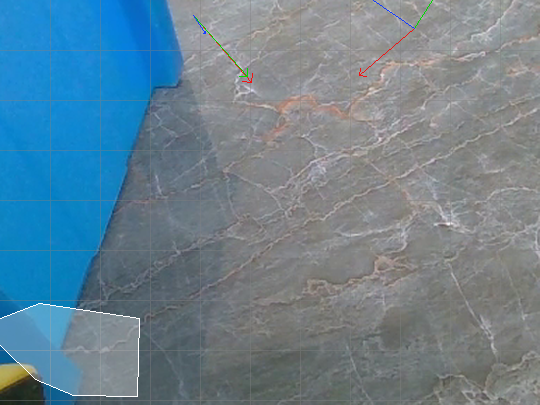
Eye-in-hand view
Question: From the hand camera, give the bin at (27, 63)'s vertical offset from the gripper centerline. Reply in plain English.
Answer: Target offset 4.0 cm up.

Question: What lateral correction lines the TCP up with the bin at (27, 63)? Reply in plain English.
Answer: 7.3 cm to the left, roughly.

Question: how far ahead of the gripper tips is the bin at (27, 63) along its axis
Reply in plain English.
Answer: Estimated 6.9 cm.

